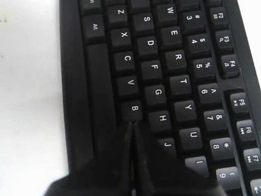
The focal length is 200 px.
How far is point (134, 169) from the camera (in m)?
0.10
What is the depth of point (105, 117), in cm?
14.4
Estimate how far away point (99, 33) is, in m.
0.15
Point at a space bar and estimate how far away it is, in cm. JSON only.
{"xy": [97, 81], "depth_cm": 14.9}
